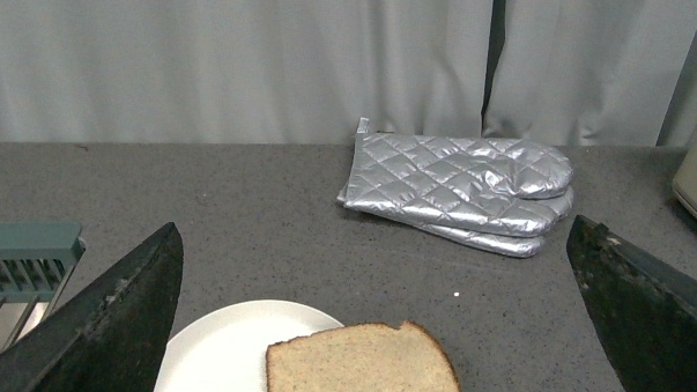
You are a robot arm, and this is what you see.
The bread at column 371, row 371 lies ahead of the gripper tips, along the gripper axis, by 12.8 cm.
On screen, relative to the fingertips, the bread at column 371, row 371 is lower.
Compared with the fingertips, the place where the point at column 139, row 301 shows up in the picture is lower.
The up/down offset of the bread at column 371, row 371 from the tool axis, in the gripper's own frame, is 23.6 cm down.
